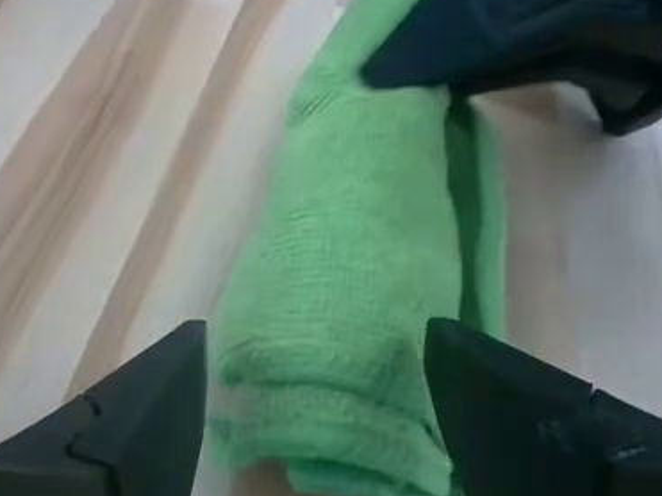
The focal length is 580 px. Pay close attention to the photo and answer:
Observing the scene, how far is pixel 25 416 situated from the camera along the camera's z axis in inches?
5.09

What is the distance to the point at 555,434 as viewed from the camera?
72 mm

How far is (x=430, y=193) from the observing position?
0.16 m

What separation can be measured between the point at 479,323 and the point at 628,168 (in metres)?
0.12

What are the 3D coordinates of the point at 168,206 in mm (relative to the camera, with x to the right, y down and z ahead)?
(-49, -13, 170)

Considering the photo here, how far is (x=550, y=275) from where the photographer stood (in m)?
0.20

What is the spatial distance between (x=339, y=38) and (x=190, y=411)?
0.13m

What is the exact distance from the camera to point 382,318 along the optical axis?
0.13 meters

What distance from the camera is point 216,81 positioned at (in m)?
0.20

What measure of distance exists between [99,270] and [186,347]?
0.08 metres

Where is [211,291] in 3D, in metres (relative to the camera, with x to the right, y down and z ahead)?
(-0.034, 0.012, 0.161)

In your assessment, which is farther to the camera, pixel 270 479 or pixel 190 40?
pixel 190 40

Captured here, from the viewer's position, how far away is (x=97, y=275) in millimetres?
152

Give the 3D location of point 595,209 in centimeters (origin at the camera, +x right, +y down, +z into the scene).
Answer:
(9.6, -1.4, 22.4)

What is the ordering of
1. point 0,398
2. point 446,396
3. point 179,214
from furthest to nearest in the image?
1. point 179,214
2. point 0,398
3. point 446,396

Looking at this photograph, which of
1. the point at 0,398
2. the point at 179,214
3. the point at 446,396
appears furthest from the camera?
the point at 179,214

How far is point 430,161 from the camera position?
16.4 centimetres

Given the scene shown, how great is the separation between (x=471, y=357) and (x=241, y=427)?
0.184 ft

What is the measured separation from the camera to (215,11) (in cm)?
22.0

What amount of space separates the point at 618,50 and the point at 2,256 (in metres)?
0.18

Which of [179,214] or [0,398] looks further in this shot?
[179,214]

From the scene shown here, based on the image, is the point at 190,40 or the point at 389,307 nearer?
the point at 389,307
